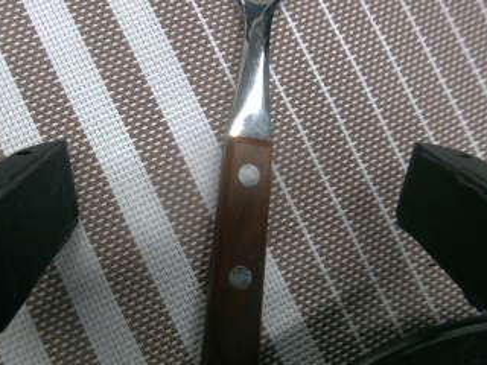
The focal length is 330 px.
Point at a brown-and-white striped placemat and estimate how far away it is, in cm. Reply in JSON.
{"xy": [122, 114], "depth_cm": 9.3}
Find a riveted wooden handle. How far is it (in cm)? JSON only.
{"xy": [238, 228], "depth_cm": 7.8}
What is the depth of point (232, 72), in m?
0.098
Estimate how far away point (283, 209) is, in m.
0.096
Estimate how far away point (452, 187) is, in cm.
6.7
